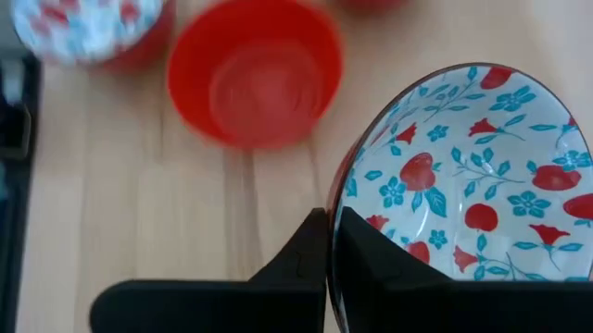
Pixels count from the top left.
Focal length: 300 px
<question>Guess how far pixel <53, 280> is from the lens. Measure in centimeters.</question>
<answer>Approx. 22 centimeters</answer>
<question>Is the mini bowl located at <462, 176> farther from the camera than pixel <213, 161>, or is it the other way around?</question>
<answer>Pixel <213, 161></answer>
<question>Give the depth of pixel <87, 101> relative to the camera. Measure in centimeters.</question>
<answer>Approx. 25 centimeters</answer>
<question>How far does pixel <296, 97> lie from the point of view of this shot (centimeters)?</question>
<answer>Approx. 23 centimeters</answer>
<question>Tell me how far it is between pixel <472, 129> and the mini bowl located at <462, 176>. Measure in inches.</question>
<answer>Approx. 1 inch</answer>
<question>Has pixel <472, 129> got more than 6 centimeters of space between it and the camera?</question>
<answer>Yes</answer>
